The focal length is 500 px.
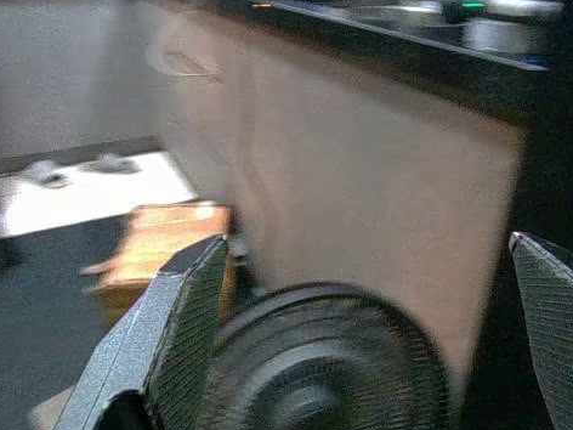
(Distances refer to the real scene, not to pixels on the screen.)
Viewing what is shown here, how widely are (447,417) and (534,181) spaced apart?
28.5 centimetres

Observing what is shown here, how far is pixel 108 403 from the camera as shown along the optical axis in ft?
0.219

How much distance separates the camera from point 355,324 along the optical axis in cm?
50.1

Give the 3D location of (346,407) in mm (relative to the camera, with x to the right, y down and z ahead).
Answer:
(62, 194, 509)

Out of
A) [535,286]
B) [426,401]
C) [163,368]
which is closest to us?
[163,368]

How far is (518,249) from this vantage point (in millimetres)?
103

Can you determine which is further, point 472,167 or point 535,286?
point 472,167

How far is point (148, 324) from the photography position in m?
0.078

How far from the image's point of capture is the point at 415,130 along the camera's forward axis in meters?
0.623

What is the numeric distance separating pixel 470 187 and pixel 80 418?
54.9 centimetres

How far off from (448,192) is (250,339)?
30.0 centimetres

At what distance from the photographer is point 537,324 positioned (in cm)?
9.5

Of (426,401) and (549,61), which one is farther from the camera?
(426,401)

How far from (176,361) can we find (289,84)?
883 mm

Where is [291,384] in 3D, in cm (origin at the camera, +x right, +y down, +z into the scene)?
(0.6, 16.2, 48.5)

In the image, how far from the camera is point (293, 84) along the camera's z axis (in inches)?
35.86

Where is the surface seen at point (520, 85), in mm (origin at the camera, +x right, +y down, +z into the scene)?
(225, -124, 462)

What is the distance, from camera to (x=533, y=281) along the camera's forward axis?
9.6 cm

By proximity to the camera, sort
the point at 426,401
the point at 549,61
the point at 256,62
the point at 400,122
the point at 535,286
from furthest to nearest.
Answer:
the point at 256,62 > the point at 400,122 > the point at 426,401 > the point at 549,61 > the point at 535,286

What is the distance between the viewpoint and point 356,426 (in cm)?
51.5

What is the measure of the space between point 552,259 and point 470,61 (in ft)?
1.554

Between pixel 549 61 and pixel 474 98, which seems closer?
pixel 549 61

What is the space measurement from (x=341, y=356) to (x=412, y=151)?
0.286m
